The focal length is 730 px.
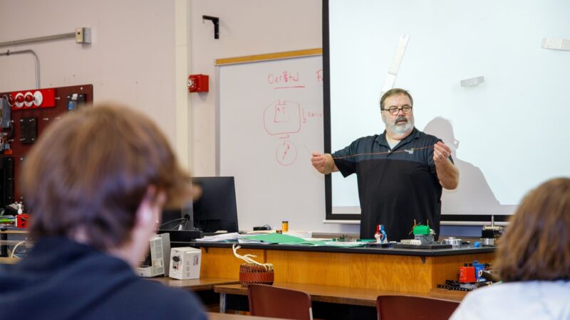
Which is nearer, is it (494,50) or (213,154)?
(494,50)

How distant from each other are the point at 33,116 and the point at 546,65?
5073mm

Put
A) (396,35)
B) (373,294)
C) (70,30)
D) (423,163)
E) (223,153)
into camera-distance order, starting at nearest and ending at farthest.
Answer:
(373,294) < (423,163) < (396,35) < (223,153) < (70,30)

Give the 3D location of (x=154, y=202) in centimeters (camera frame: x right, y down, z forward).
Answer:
(-16, 5, 88)

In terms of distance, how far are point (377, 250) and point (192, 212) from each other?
1.58m

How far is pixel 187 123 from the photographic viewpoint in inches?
247

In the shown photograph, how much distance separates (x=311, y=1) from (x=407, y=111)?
1.60 m

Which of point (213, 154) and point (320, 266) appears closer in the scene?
point (320, 266)

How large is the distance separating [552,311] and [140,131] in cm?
94

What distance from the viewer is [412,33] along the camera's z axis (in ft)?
16.3

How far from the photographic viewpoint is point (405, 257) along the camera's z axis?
3242 mm

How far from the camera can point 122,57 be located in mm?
6840

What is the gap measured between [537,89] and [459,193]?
82 centimetres

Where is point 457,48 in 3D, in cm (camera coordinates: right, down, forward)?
(113, -74, 479)

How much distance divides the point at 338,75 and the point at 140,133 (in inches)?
178

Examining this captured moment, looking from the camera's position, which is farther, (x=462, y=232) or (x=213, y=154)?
(x=213, y=154)

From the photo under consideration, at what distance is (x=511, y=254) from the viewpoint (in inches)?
55.3

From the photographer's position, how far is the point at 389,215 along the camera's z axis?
171 inches

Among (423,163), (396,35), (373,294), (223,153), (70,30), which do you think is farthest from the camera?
(70,30)

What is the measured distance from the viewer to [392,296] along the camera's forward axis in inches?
104

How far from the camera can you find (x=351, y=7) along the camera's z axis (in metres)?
5.26

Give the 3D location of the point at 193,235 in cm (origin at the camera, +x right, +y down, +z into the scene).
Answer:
(-52, 43, 416)

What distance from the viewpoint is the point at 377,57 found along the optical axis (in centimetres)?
511
